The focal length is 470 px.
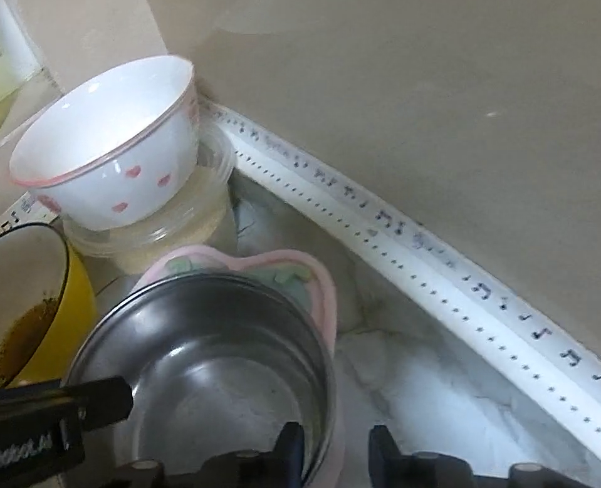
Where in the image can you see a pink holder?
(284, 275)

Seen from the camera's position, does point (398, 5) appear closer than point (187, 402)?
Yes

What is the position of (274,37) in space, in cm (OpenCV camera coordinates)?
(-1.3, -9.2, 19.4)

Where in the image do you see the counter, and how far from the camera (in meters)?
(447, 394), 0.216 meters

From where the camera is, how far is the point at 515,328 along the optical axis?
0.171 metres

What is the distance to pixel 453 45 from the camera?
0.120 meters

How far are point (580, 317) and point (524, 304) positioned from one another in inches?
1.07

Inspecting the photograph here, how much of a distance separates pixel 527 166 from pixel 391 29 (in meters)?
0.059

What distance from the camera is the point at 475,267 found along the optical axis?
0.586ft

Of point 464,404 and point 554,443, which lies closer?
point 554,443

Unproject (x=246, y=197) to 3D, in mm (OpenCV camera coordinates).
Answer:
(-36, -32, 310)

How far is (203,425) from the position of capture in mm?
186

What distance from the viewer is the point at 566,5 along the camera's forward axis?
0.082 metres

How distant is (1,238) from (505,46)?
304 mm

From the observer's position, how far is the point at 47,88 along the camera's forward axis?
297 millimetres

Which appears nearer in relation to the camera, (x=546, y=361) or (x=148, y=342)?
(x=546, y=361)

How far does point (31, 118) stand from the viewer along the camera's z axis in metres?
0.272

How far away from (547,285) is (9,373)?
0.316 m

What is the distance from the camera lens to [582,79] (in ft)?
0.300
